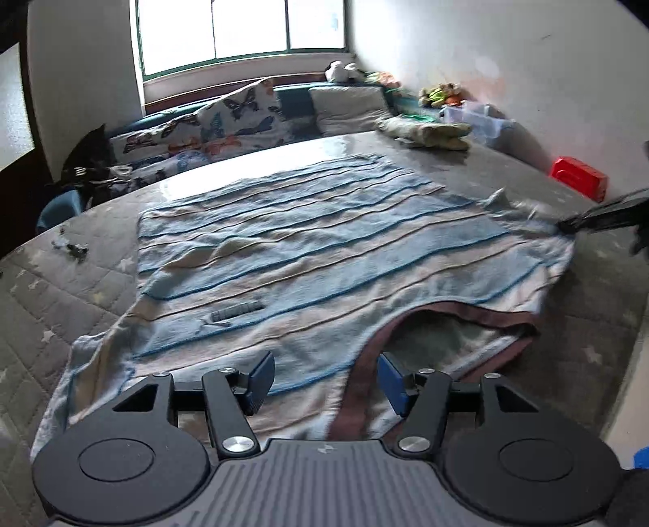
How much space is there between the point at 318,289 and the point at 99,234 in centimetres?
37.3

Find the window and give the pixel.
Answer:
[243,32]

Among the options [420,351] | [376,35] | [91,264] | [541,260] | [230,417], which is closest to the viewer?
[230,417]

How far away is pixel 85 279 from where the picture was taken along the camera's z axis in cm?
27.9

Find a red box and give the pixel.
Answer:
(578, 178)

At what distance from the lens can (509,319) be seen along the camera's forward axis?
0.20 metres

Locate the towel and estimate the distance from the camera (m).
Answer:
(316, 259), 0.283 m

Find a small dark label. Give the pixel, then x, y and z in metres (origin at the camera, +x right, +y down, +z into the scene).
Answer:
(237, 312), at (-0.072, 0.022, 0.235)

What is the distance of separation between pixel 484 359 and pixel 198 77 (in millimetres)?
2788

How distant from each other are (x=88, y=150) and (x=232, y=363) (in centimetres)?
193.1

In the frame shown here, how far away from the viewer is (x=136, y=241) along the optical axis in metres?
0.34

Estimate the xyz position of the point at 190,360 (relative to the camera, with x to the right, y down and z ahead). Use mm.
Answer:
(-97, 54, 195)

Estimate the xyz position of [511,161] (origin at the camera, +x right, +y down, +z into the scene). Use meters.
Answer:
(0.419, -0.279, 0.550)

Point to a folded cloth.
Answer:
(426, 132)

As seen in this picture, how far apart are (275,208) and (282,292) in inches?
6.45

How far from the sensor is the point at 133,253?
31.3 centimetres

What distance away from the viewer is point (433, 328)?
20.6 centimetres

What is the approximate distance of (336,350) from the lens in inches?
7.94

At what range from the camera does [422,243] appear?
288 millimetres

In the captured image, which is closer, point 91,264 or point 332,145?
point 91,264

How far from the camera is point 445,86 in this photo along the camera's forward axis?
5.569 feet

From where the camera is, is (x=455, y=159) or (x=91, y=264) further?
(x=455, y=159)

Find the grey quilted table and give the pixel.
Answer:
[53,307]
